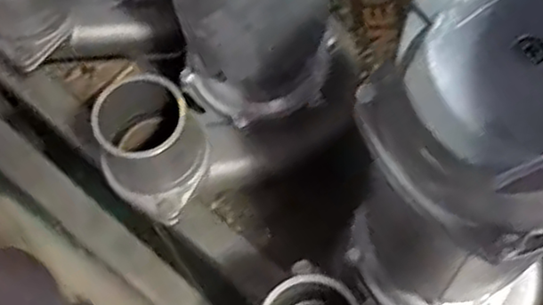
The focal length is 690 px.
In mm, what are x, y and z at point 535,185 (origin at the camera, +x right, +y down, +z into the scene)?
(111, 14, 284)

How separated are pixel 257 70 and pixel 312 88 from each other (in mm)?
87

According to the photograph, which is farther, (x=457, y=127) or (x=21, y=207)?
(x=21, y=207)

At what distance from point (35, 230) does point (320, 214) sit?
1104 millimetres

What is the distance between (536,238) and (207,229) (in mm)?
407

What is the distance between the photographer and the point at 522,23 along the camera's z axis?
302mm

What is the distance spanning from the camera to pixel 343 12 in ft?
2.526

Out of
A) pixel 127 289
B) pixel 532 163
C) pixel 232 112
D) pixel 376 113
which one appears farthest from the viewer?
pixel 127 289

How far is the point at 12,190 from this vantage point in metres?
1.593

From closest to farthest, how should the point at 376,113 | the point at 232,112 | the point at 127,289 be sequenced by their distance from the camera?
the point at 376,113, the point at 232,112, the point at 127,289

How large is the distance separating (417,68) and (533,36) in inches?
2.17

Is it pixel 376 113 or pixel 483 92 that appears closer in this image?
pixel 483 92

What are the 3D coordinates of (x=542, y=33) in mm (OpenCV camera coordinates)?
(120, -53, 299)

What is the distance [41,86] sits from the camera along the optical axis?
2.526 ft

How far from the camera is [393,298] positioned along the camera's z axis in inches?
21.11

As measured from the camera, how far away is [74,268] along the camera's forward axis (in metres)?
1.543

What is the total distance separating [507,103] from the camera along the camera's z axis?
28.5 centimetres

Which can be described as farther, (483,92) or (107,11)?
(107,11)

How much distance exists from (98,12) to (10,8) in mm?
82

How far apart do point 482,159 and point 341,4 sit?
518 mm

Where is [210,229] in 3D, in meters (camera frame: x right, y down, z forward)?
(-0.058, 0.075, 0.680)

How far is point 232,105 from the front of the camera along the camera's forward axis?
2.011ft

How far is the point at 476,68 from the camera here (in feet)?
0.963
